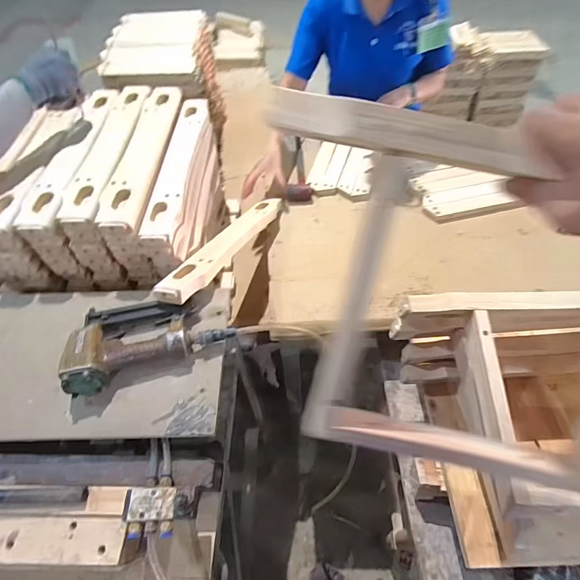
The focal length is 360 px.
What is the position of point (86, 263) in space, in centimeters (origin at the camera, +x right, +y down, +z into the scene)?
(-41.6, -5.5, 74.1)

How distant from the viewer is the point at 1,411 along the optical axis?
1.949 ft

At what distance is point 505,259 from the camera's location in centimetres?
86.0

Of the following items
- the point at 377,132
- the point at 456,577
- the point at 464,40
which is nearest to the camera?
the point at 377,132

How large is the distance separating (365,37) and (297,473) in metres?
1.432

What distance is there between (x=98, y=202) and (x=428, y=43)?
3.164 ft

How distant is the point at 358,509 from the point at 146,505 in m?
0.969

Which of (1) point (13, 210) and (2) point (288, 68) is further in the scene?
(2) point (288, 68)

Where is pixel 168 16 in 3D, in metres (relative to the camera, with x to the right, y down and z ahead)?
(-0.409, -0.920, 1.218)

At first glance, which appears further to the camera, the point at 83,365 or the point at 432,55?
the point at 432,55

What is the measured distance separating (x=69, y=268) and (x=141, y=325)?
0.707 feet

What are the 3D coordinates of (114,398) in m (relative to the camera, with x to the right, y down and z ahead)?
(-0.287, 0.177, 0.592)

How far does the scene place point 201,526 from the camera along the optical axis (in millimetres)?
588

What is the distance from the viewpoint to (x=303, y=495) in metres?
1.310

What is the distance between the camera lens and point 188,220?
2.523 ft

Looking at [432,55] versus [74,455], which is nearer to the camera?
[74,455]

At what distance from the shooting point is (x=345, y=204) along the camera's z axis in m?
1.011

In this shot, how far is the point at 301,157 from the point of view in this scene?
1.138 m

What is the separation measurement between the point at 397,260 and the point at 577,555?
2.034 ft

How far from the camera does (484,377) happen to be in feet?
1.794

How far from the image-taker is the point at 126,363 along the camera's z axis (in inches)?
23.22

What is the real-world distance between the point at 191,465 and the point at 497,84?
86.85 inches

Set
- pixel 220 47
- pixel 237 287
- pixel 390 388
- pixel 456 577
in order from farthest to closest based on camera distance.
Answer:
pixel 220 47
pixel 237 287
pixel 390 388
pixel 456 577
